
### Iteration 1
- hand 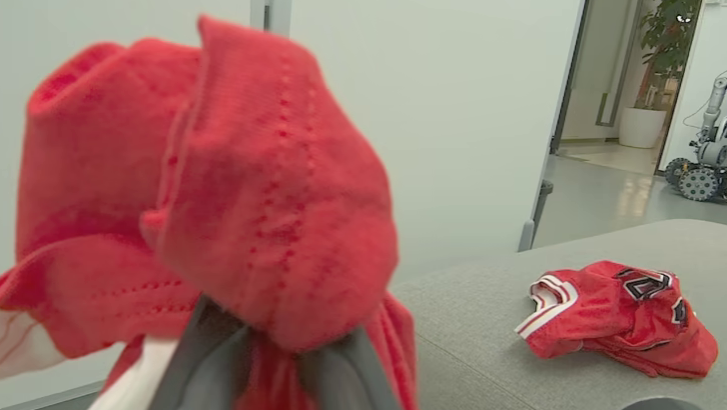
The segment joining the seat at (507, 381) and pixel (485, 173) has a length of 93 centimeters.
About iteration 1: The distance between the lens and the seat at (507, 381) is 56 centimeters.
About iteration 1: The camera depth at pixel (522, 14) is 134 centimeters.

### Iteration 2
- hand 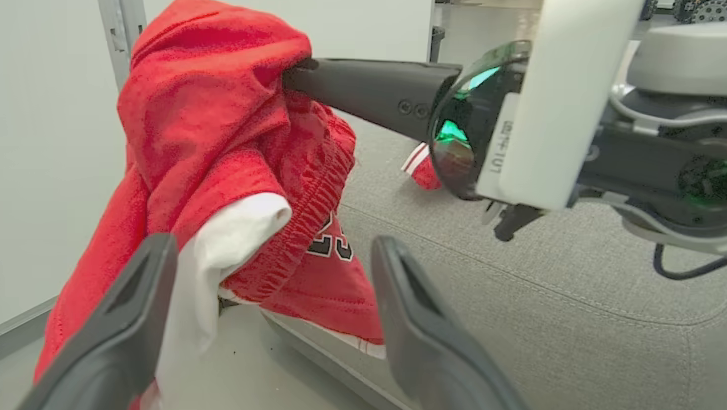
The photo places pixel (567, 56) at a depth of 14 centimeters.

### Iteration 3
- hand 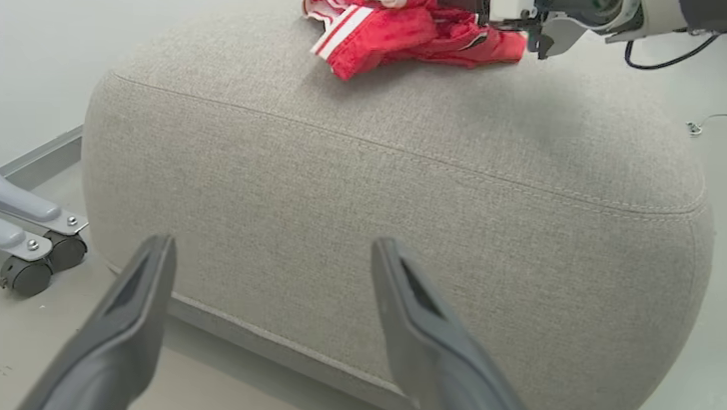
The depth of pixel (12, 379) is 48 centimeters.
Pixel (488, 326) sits 39 centimeters from the camera.
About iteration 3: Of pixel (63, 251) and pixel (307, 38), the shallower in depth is pixel (307, 38).
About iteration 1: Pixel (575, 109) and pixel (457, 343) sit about 450 centimeters from each other.
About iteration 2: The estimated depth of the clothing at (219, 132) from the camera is 18 centimeters.
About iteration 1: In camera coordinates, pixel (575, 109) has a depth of 468 centimeters.
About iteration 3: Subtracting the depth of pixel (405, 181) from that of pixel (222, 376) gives 18 centimeters.
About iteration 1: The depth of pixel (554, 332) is 55 centimeters.
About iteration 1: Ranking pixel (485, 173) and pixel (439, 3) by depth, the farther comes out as pixel (485, 173).
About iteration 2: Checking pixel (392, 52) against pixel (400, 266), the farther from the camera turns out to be pixel (392, 52).
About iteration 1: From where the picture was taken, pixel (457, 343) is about 62 centimeters away.
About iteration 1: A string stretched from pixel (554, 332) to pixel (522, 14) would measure 102 centimeters.
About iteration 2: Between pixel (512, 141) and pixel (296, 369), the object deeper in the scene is pixel (296, 369).
